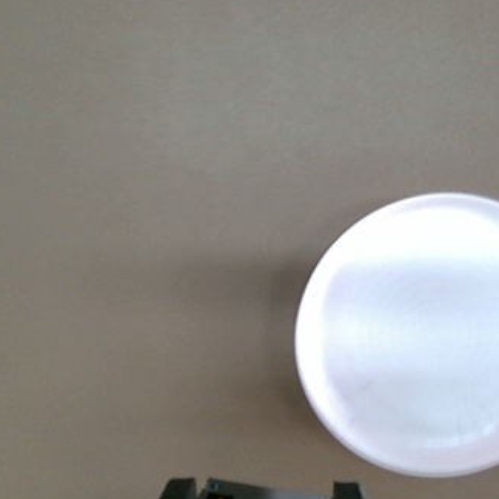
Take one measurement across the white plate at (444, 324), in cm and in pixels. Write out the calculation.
Actual size ≈ 18.8 cm
Edge pixels: (441, 194), (441, 475)
Size in the image = 475 - 194 = 281 px
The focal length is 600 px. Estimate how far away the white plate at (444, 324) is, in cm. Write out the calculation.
Depth = focal length · actual size / size in the image = 600 · 18.8 / 281 = 40.1 cm
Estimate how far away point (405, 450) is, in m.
0.407
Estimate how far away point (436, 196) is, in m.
0.363
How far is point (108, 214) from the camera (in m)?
0.388
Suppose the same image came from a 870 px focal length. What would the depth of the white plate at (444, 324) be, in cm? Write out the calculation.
Depth = focal length · actual size / size in the image = 870 · 18.8 / 281 = 58.2 cm
